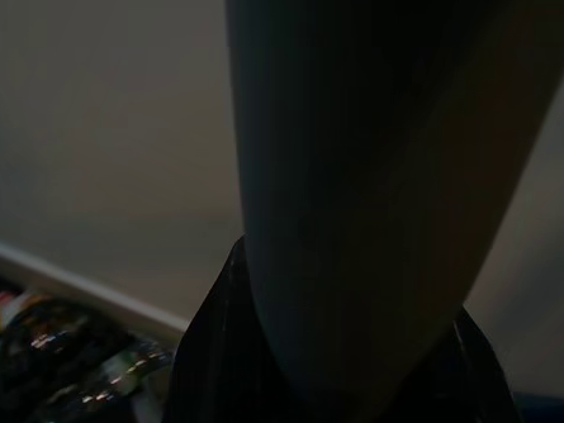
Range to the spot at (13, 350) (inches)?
26.0
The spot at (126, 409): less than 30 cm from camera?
no
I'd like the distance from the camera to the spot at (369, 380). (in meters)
0.065
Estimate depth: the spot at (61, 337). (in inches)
27.0
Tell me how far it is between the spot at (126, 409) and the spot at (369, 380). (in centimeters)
66.3
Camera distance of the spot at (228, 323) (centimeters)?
6.9
